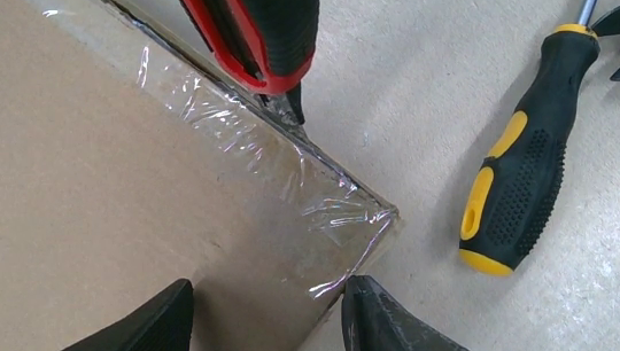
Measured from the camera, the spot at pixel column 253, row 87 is 11.9 cm away.
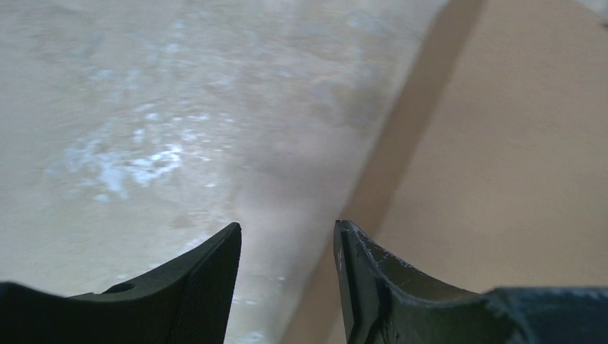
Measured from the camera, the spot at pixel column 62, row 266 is 19.3 cm away.
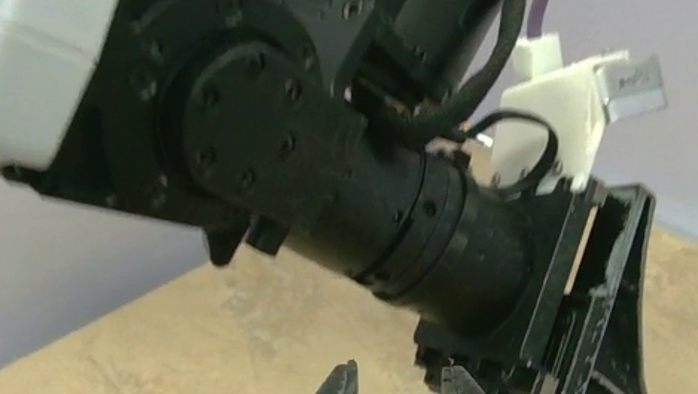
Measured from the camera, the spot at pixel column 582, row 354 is 22.4 cm away.
